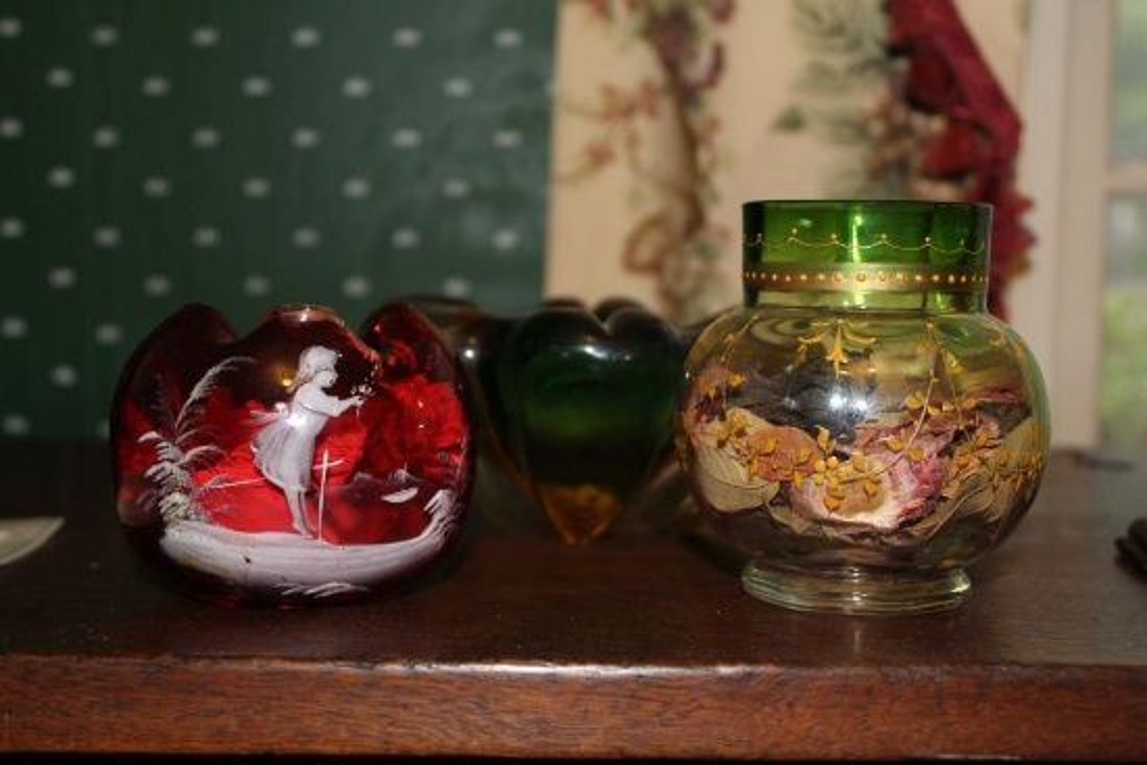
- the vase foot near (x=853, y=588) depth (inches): 23.1
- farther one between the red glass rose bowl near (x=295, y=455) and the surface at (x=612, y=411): surface at (x=612, y=411)
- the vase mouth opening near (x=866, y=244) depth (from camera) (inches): 22.6
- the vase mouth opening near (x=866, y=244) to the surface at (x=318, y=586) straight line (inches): 7.2
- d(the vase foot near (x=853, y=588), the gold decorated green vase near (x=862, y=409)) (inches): 2.3
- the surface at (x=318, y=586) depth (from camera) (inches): 22.4
